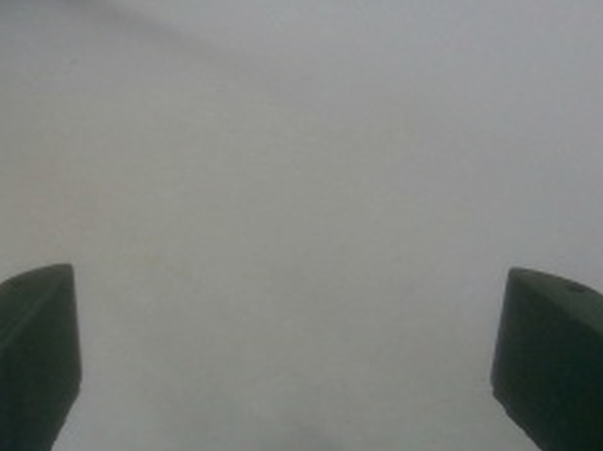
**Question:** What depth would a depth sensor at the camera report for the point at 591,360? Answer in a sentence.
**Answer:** In this image, the depth of the point at 591,360 is roughly 0.080 meters.

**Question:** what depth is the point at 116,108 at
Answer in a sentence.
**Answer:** In camera coordinates, the point at 116,108 has a depth of 0.243 meters.

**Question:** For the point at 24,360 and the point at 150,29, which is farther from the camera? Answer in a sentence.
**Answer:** Of the point at 24,360 and the point at 150,29, the one with the larger depth is the point at 150,29.

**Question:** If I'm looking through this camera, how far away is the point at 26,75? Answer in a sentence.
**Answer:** The point at 26,75 appears at a camera distance of 0.257 meters.

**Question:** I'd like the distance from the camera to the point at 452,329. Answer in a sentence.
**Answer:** The camera is separated from the point at 452,329 by 0.176 meters.

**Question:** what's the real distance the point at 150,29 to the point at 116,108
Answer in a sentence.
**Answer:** The 3D distance between the point at 150,29 and the point at 116,108 comes to 0.074 meters.

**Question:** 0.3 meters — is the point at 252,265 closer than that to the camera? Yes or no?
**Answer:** yes

